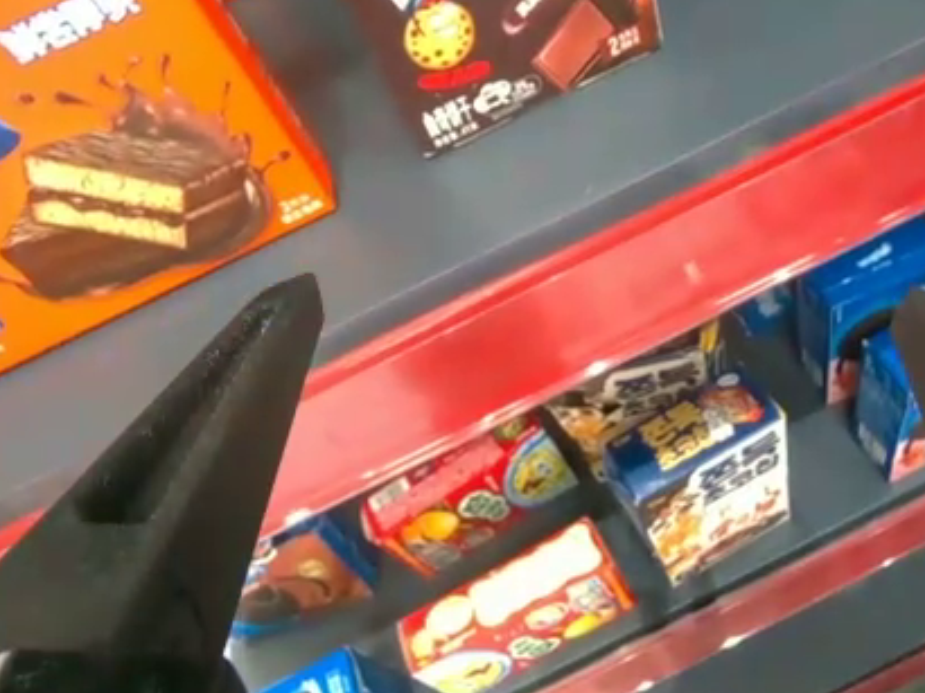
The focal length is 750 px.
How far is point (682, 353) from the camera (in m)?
0.482
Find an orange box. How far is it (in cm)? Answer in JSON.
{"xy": [544, 599], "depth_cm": 49.1}
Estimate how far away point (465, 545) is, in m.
0.586
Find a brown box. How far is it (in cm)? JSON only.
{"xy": [499, 14], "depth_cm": 22.5}
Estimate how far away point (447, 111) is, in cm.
24.0
